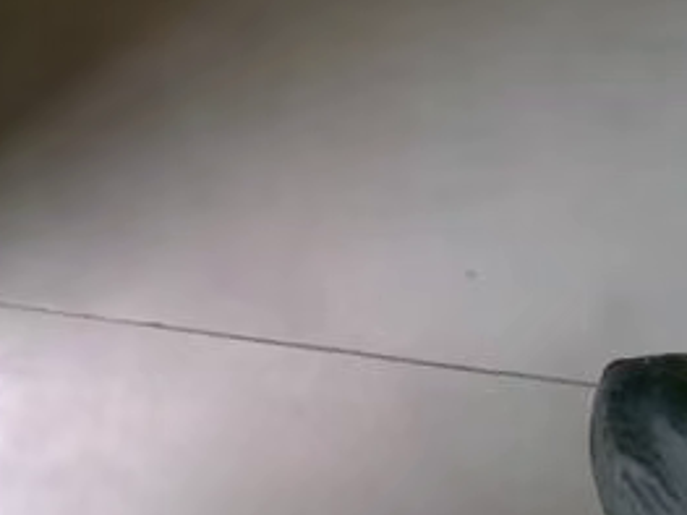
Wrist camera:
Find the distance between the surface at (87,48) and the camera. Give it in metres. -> 0.702
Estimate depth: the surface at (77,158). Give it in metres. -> 0.672
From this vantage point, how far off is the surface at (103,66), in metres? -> 0.700
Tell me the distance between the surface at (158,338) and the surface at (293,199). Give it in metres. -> 0.127
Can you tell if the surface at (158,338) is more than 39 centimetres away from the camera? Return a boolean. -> true
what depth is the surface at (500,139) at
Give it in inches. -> 29.0
